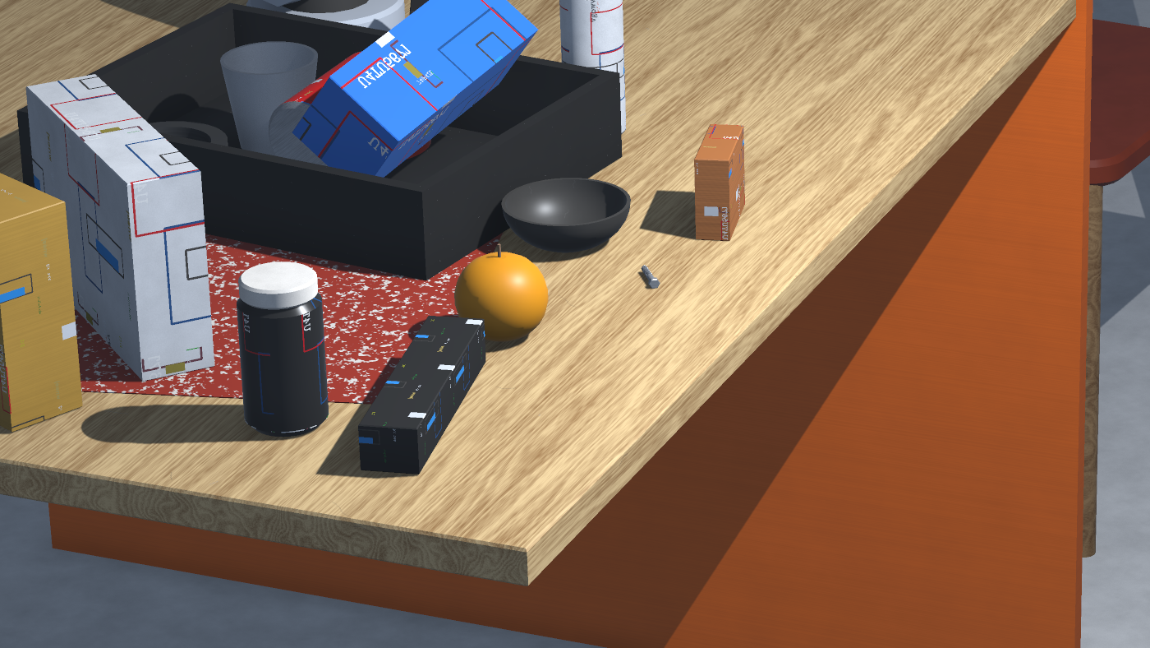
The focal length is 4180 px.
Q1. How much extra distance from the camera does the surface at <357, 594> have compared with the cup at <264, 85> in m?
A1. 0.98

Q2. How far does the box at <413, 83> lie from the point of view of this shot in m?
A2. 3.35

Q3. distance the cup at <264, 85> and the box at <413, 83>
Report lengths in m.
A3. 0.20

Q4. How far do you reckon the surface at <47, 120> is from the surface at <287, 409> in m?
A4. 0.36

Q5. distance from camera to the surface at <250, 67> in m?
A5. 3.56

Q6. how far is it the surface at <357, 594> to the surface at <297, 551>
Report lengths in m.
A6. 0.08

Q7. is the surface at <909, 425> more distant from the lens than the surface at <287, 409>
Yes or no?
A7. Yes

